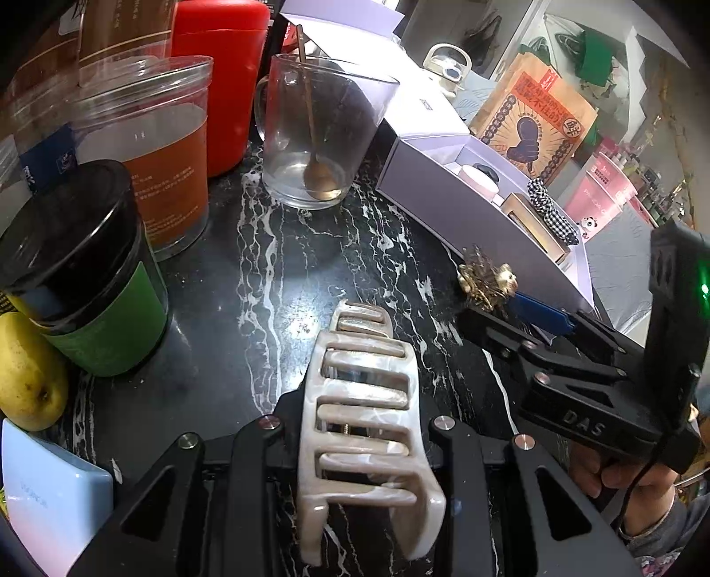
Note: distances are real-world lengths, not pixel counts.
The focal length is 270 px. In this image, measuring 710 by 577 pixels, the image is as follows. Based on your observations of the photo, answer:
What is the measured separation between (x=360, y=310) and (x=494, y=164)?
348 millimetres

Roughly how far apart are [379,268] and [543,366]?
4.79 inches

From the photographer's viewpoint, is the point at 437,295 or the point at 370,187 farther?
the point at 370,187

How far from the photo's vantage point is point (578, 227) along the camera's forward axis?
29.6 centimetres

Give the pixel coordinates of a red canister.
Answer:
(222,80)

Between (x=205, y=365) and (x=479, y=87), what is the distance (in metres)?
0.979

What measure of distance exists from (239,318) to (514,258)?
199 mm

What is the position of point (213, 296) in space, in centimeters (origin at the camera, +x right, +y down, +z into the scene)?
(-7.7, -0.2, 13.6)

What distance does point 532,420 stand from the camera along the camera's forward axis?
0.087m

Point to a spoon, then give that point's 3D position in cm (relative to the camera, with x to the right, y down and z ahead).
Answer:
(319,177), at (-2.3, -8.3, 17.1)

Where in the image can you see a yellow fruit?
[27,373]

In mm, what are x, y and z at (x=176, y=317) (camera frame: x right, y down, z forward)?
(-94, 9, 122)

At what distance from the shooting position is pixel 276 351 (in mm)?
132

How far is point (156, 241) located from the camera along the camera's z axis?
121mm

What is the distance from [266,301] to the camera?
145 millimetres

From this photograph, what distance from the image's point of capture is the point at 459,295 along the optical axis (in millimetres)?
196

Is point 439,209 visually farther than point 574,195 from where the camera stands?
No

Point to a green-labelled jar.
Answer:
(84, 266)

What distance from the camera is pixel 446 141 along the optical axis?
26.7 centimetres

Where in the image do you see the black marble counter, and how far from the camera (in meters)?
[249,284], 0.147 meters

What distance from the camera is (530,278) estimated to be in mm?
186

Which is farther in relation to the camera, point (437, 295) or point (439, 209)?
point (439, 209)
